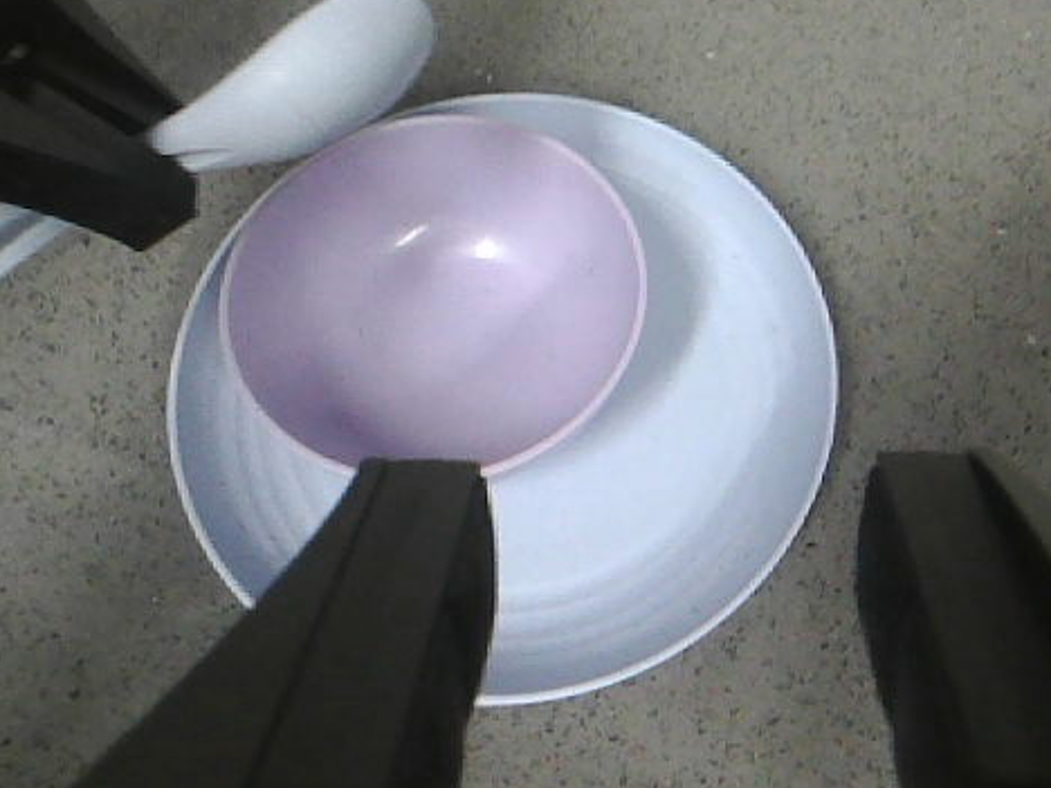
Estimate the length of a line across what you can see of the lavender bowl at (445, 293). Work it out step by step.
True size ≈ 13.4 cm
Edge pixels: (223, 287), (643, 300)
Size in pixels = sqrt((643 - 223)^2 + (300 - 287)^2) = 420 px
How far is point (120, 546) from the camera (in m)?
0.363
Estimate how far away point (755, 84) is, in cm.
48.6
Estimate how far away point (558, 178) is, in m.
0.395
